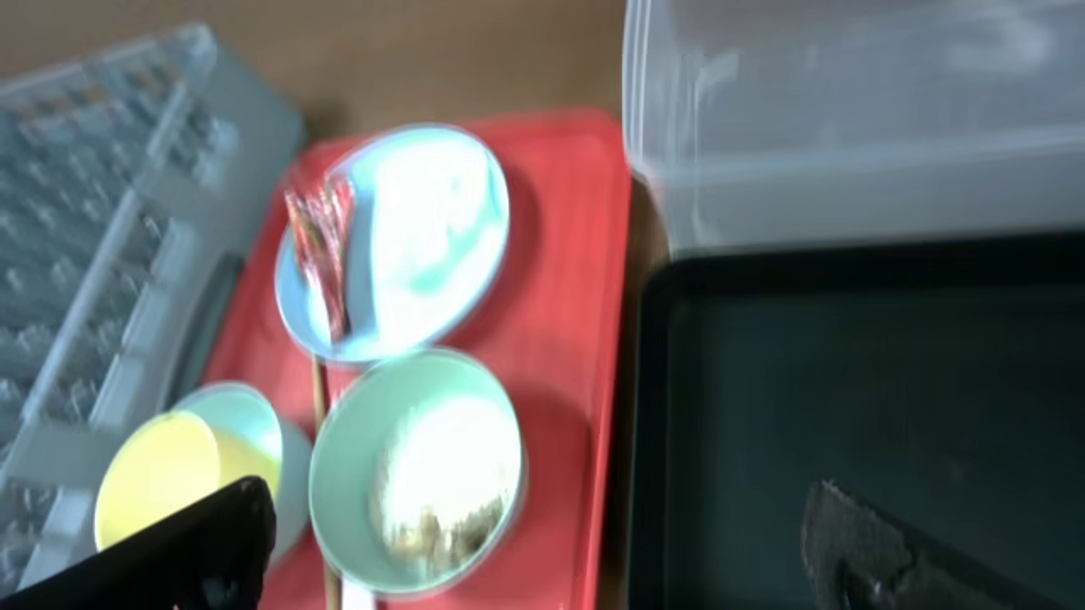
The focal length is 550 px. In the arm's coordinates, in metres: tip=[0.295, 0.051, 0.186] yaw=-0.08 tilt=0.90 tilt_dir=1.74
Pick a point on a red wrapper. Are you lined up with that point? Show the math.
Red wrapper: at (317, 197)
Going straight down, the gripper lands at: (657, 538)
Offset right in the picture ≈ -0.235 m
Offset up in the picture ≈ 0.241 m
Picture right, in the arm's axes = (cos(yaw), sin(yaw)) = (cos(-0.08), sin(-0.08)) = (0.997, -0.080)
Picture up, in the arm's axes = (-sin(yaw), cos(yaw)) = (0.080, 0.997)
Move = offset right × picture right + offset up × picture up = -0.235 × (0.997, -0.080) + 0.241 × (0.080, 0.997) = (-0.215, 0.259) m
Goal = tip + move = (0.295, 0.051) + (-0.215, 0.259) = (0.080, 0.310) m
Length of the move = √((-0.215)² + 0.259²) = 0.337 m
Lined up (within 0.02 m)? 0.337 ≥ 0.02, so no
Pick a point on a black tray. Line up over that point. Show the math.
Black tray: at (868, 366)
Going straight down, the gripper lands at: (657, 538)
Offset right in the picture ≈ 0.106 m
Offset up in the picture ≈ 0.076 m
Picture right, in the arm's axes = (cos(yaw), sin(yaw)) = (cos(-0.08), sin(-0.08)) = (0.997, -0.080)
Picture up, in the arm's axes = (-sin(yaw), cos(yaw)) = (0.080, 0.997)
Move = offset right × picture right + offset up × picture up = 0.106 × (0.997, -0.080) + 0.076 × (0.080, 0.997) = (0.112, 0.067) m
Goal = tip + move = (0.295, 0.051) + (0.112, 0.067) = (0.407, 0.118) m
Length of the move = √(0.112² + 0.067²) = 0.131 m
Lined up already (within 0.02 m)? 0.131 ≥ 0.02, so no
